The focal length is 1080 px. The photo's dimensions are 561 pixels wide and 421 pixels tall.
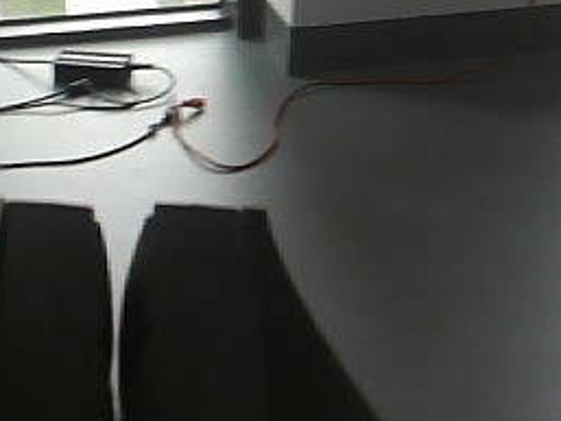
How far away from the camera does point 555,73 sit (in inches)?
93.33

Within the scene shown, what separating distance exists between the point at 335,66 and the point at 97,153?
2.008ft

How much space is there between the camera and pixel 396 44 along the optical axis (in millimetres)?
2387

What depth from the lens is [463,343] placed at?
161.8 cm

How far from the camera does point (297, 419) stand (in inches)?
3.54

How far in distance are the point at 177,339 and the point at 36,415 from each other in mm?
15

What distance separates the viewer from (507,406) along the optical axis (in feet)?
5.00

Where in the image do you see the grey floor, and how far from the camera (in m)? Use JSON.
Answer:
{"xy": [551, 286], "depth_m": 1.750}

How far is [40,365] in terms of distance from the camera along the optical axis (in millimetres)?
94

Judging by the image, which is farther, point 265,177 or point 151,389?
point 265,177

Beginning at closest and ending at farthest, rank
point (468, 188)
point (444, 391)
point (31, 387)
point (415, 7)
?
1. point (31, 387)
2. point (444, 391)
3. point (468, 188)
4. point (415, 7)

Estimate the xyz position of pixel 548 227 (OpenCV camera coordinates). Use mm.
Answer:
(424, 20, 1881)

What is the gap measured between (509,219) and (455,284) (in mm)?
219

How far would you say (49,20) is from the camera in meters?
2.52

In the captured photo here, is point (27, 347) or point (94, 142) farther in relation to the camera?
point (94, 142)

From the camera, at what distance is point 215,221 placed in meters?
0.12

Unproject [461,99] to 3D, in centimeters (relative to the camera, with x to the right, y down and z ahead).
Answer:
(35.8, -22.6, 225.6)

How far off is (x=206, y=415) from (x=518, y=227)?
1.82m
